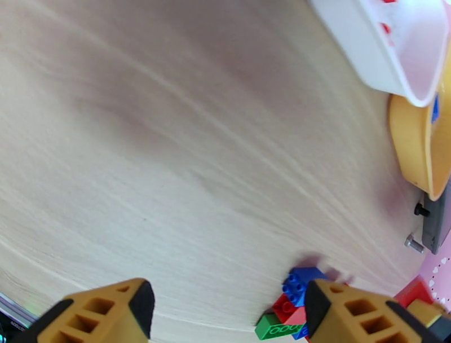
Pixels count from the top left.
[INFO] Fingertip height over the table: 9.1 cm
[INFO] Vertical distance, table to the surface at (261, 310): 0.0 cm
